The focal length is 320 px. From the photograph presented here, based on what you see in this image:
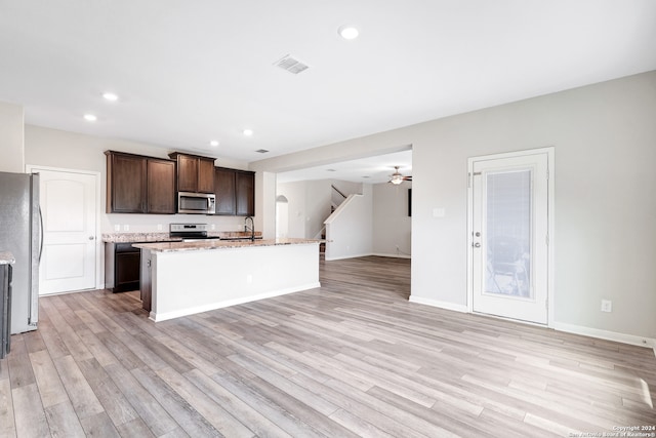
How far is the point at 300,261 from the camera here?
5.62 metres

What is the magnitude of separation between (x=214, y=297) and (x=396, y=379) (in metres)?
2.85

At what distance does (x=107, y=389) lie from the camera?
2305 millimetres

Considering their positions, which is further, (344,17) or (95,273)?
(95,273)

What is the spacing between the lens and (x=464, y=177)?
433cm

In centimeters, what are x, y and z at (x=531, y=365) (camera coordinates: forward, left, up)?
(273, -172, -124)

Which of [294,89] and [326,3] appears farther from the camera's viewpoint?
[294,89]

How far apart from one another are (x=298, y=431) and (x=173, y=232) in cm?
552

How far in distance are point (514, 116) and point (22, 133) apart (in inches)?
238

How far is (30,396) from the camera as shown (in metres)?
2.22

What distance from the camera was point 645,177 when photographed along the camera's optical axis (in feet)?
10.4

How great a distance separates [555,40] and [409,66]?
3.76 ft

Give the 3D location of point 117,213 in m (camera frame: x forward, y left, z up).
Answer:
(5.75, 3.75, 0.09)

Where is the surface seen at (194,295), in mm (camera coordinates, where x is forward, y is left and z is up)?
(4215, 1745, -1003)

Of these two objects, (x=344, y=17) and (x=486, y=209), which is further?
(x=486, y=209)

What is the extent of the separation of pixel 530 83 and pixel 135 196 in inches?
239

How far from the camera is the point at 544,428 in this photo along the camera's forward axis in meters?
1.90

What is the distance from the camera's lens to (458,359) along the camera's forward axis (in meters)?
2.84

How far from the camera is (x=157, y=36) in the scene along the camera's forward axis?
255 cm

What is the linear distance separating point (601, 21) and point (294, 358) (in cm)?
355

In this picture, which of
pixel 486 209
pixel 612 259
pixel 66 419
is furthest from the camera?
pixel 486 209

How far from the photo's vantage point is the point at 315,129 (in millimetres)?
5117

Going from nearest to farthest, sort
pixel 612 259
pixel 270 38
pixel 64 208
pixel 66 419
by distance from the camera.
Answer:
pixel 66 419
pixel 270 38
pixel 612 259
pixel 64 208
